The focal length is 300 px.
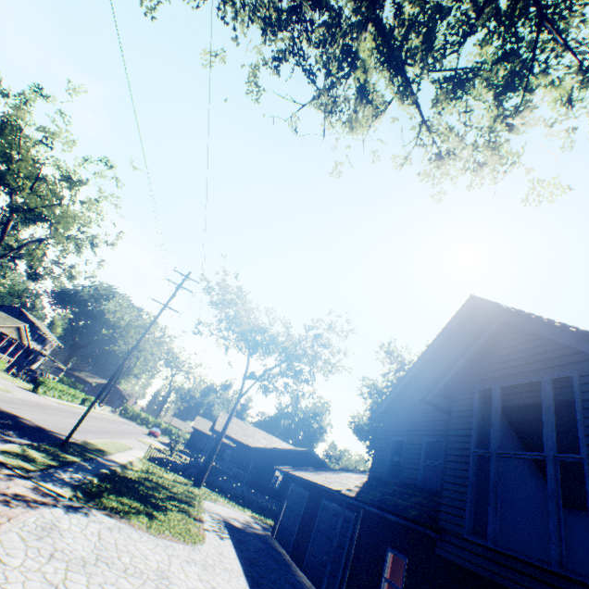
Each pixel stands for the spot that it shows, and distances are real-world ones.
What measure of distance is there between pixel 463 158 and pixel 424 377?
29.5 ft

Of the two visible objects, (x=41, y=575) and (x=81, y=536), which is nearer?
(x=41, y=575)

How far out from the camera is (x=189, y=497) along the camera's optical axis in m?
17.7

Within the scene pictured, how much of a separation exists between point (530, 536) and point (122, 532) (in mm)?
16866

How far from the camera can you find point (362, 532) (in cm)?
1118

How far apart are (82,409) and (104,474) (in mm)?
36883

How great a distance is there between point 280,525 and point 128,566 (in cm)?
1393

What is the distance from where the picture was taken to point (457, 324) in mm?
11632

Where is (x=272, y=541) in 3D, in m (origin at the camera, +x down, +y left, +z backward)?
(14.19, 1.23, -16.94)

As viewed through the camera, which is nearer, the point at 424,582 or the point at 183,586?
the point at 183,586

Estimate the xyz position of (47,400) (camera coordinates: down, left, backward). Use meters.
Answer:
(12.08, 27.94, -33.65)

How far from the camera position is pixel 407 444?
444 inches

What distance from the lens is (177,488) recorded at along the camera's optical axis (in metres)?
18.9

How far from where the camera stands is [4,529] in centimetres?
624

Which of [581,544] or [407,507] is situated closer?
[407,507]

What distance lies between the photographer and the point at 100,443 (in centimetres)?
2171

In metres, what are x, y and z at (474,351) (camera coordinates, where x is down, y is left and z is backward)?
(1.59, -5.00, -8.18)

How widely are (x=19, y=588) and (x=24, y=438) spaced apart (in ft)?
40.6

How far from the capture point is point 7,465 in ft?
31.1

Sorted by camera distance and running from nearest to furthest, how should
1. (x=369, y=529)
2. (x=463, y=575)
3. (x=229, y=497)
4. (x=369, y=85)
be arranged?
(x=463, y=575) → (x=369, y=85) → (x=369, y=529) → (x=229, y=497)

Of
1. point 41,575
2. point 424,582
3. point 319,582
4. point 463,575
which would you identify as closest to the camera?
point 41,575

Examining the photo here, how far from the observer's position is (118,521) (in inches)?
371

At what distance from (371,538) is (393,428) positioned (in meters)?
3.93
